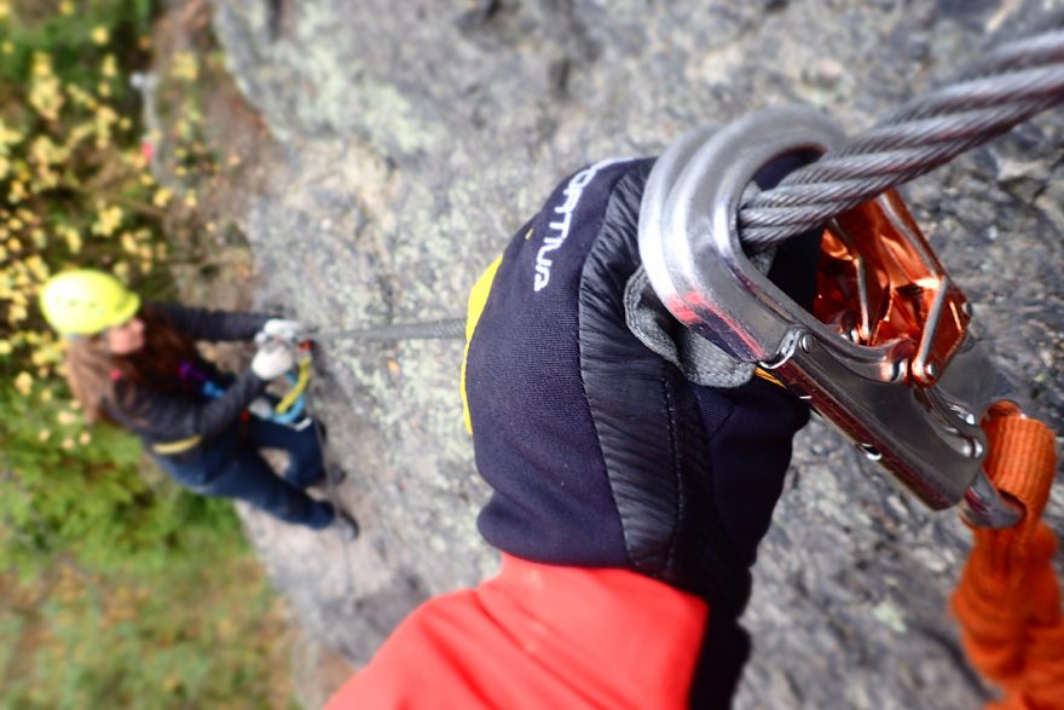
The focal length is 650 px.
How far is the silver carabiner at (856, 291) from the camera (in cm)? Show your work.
Edge pixels: (681, 137), (1019, 518)
True span ≈ 13.1 cm
Span in pixels = sqrt((1019 - 681)^2 + (518 - 137)^2) = 509 px
Depth = focal length * true span / span in pixels = 650 * 13.1 / 509 = 16.7 cm
